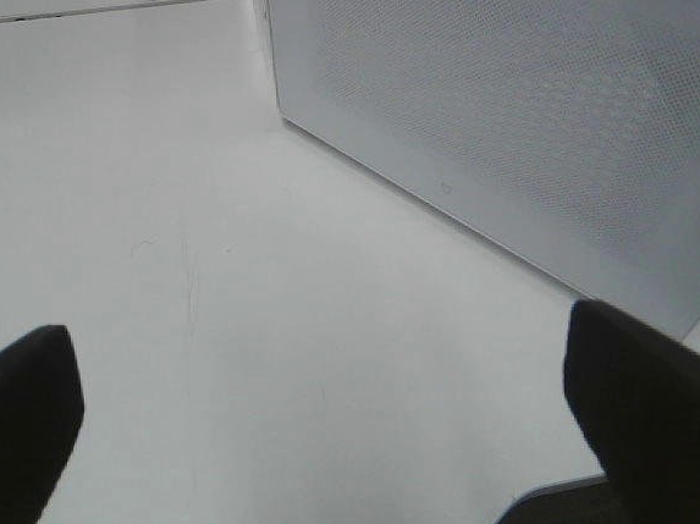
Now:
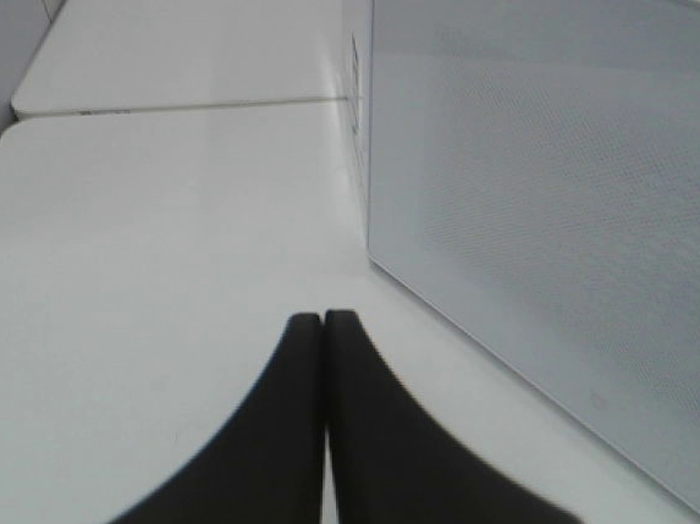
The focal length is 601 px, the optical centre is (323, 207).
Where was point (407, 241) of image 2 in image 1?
[306, 93]
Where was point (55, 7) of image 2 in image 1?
out of view
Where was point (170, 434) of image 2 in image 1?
[127, 251]
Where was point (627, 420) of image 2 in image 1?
[464, 198]
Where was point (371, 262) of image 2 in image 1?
[283, 119]
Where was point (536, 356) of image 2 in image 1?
[404, 166]
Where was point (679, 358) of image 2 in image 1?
[483, 134]
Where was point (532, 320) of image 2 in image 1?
[396, 136]
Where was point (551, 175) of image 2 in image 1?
[390, 9]
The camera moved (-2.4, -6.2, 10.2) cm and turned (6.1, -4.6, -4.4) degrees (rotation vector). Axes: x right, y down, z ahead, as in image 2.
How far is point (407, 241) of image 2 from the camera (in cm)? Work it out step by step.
In image 1: (306, 93)
Lens distortion: small
Corrected for the turn = (306, 93) rotated by (-6.1, 4.6, 4.4) degrees = (360, 159)
Shift in y = 159 - 241 = -82 px
Pixels from centre = 159 - 207 = -48 px
Depth = (focal length × move down - pixels from centre × move ahead) / shift = (601 × (-6.2) - (-48) × 10.2) / (-82) = (-3726.2 - (-489.6)) / (-82) = -3236.6 / (-82) = 39.5 cm
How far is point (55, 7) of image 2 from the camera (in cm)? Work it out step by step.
In image 1: out of view, so can't triangulate
Depth by eye ≈ 78.2 cm
